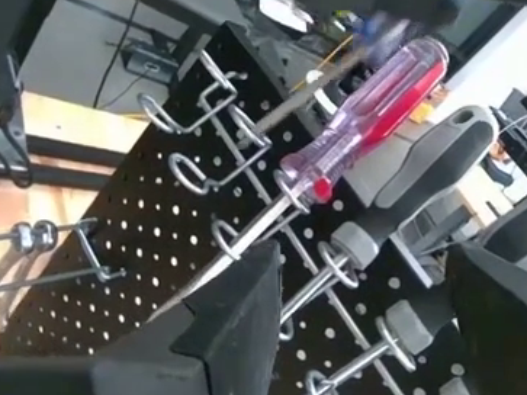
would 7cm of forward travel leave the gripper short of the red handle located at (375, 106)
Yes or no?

Yes.

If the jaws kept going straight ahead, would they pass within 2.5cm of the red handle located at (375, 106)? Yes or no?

Yes.

